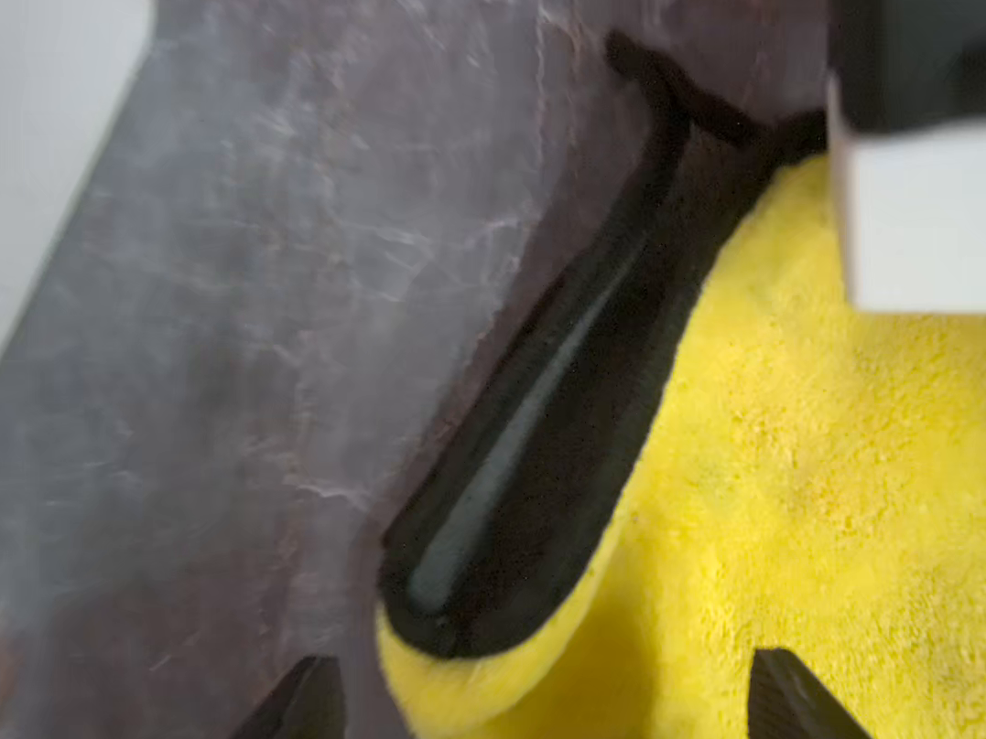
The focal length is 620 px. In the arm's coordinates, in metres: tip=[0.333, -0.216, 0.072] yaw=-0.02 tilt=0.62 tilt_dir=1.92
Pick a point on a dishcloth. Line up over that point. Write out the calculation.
Dishcloth: pixel (911, 510)
Spot straight below the gripper: (589, 603)
Offset right in the picture ≈ 0.067 m
Offset up in the picture ≈ 0.018 m
Picture right, in the arm's axes = (cos(yaw), sin(yaw)) = (cos(-0.02), sin(-0.02)) = (1.000, -0.020)
Picture up, in the arm's axes = (-sin(yaw), cos(yaw)) = (0.020, 1.000)
Move = offset right × picture right + offset up × picture up = 0.067 × (1.000, -0.020) + 0.018 × (0.020, 1.000) = (0.067, 0.017) m
Target = tip + move = (0.333, -0.216) + (0.067, 0.017) = (0.400, -0.199) m
Length of the move = √(0.067² + 0.017²) = 0.069 m
Already lined up (within 0.02 m)? 0.069 ≥ 0.02, so no
